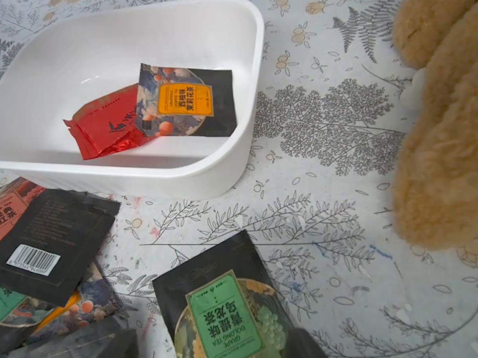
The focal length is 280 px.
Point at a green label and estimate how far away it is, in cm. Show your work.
Position in the image: (227, 329)
Edges: (199, 334), (250, 312)
Size in the image = sqrt((250 - 199)^2 + (334 - 312)^2) = 56 px
True size ≈ 3.6 cm
Depth = focal length * true size / size in the image = 280 * 3.6 / 56 = 18.0 cm
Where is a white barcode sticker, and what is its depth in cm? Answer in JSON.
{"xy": [30, 259], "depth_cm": 21.1}
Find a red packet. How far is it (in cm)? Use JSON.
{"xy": [104, 130], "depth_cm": 25.6}
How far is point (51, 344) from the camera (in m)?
0.179
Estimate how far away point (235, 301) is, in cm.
18.6
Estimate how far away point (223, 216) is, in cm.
21.9
